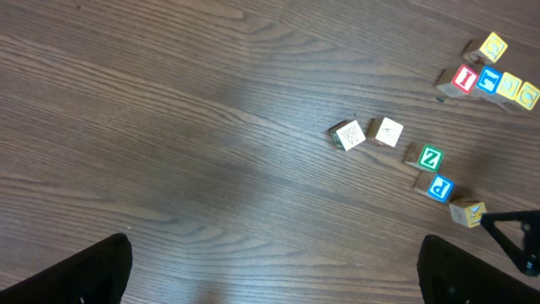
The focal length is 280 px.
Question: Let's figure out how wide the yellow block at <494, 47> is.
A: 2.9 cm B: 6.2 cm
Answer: A

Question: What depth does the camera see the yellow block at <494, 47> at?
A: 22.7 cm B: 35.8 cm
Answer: B

